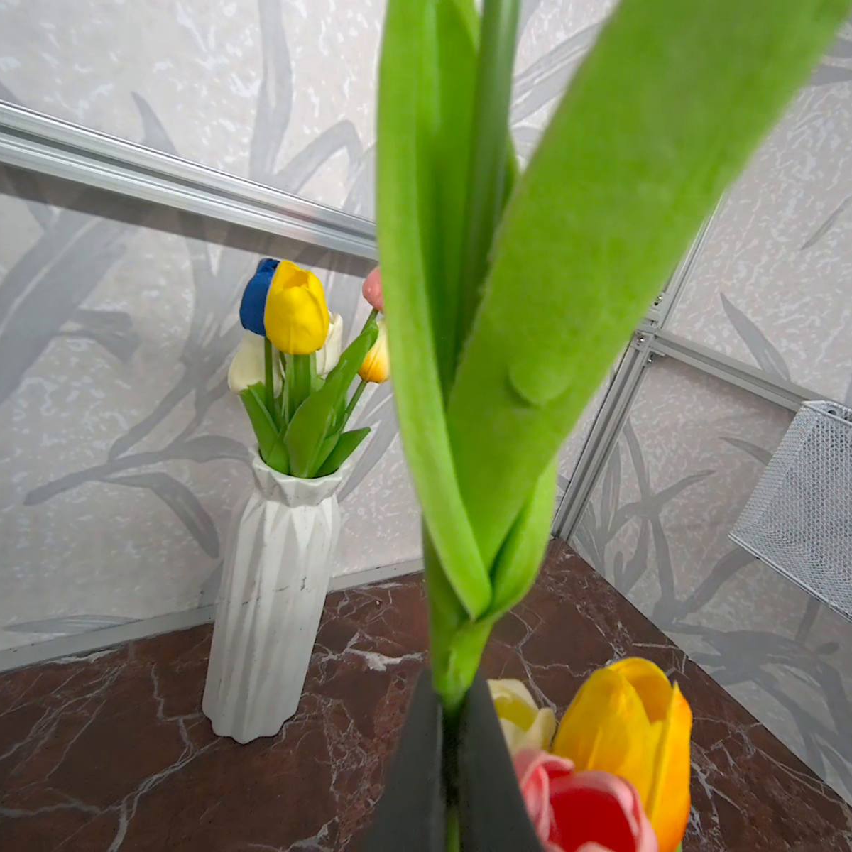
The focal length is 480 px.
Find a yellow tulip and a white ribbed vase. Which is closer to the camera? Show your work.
Yellow tulip: pixel (626, 720), depth ≈ 11.8 cm
White ribbed vase: pixel (276, 572), depth ≈ 34.4 cm
Depths: 11.8 < 34.4
Answer: yellow tulip
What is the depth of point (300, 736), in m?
0.422
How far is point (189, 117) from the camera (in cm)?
34.4
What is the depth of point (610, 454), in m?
0.851
